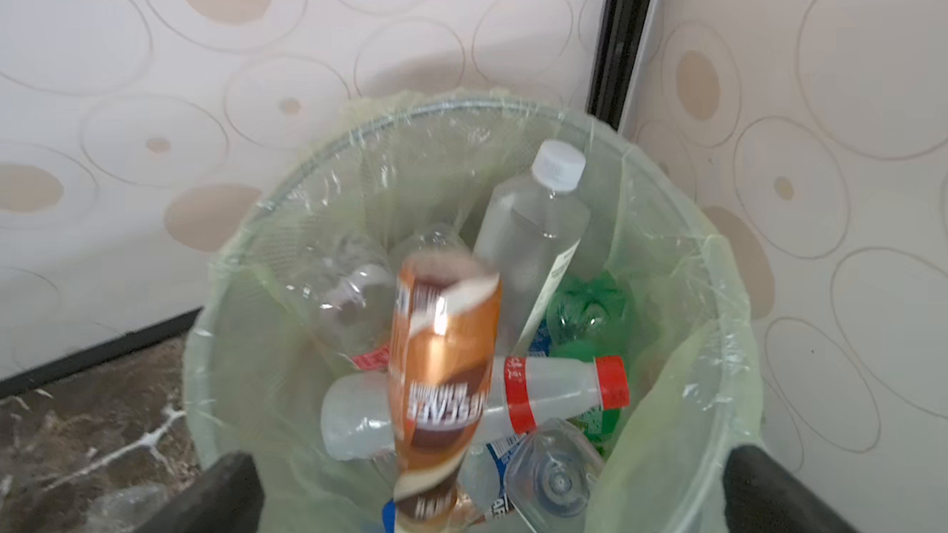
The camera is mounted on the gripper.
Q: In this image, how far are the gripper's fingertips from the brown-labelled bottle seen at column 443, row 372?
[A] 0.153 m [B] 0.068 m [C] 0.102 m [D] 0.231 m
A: A
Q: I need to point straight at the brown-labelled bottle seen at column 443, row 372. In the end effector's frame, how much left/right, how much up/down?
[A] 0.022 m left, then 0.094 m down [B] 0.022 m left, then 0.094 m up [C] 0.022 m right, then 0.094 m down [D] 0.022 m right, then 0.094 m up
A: A
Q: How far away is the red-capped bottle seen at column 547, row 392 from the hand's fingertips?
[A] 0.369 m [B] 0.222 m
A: B
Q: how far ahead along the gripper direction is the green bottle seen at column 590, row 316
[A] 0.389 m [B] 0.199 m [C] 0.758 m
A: B
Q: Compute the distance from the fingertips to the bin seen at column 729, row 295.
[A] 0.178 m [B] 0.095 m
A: A
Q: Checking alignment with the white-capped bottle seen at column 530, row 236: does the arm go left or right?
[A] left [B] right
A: B
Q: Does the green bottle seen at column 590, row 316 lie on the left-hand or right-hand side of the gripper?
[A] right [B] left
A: A
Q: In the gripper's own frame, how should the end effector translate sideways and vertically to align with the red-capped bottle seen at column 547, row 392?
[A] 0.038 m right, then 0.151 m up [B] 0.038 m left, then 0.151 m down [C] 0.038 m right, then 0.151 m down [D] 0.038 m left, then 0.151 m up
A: C
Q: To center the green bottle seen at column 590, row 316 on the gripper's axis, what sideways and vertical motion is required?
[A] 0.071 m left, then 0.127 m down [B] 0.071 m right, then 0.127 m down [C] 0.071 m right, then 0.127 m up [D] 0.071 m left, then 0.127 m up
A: B
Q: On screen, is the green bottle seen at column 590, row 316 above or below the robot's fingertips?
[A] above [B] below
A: A
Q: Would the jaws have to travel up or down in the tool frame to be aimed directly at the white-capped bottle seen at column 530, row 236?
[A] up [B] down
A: B
